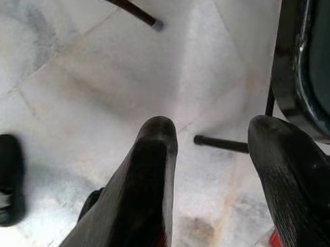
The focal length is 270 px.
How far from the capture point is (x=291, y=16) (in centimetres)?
24.1

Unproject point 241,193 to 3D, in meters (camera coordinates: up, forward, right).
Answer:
(-0.169, 0.657, 0.186)

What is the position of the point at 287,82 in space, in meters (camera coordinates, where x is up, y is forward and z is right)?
(0.037, 0.241, 0.113)

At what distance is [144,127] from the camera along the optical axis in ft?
0.305

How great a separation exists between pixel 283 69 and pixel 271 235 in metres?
0.539

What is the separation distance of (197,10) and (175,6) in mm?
56

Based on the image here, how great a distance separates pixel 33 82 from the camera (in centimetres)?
64.4

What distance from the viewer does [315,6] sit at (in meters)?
0.229

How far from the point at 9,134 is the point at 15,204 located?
156 millimetres

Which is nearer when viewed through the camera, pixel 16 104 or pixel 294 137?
pixel 294 137

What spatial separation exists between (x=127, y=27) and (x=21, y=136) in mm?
350

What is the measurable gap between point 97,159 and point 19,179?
0.577ft

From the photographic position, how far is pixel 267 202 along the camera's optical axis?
0.090 m

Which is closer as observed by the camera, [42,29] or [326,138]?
[326,138]

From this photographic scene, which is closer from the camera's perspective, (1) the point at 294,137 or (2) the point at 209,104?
(1) the point at 294,137

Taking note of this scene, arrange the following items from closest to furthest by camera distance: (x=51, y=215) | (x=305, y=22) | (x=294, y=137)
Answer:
(x=294, y=137) → (x=305, y=22) → (x=51, y=215)

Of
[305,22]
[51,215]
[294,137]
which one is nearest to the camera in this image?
[294,137]

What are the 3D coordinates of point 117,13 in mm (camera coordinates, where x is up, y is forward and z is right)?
(265, 651, -115)

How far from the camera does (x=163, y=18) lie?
0.654 m

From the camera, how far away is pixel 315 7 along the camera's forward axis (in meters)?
0.229

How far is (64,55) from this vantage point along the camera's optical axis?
0.646 metres

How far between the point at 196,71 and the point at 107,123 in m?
0.244

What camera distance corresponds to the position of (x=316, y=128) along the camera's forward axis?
0.233 metres
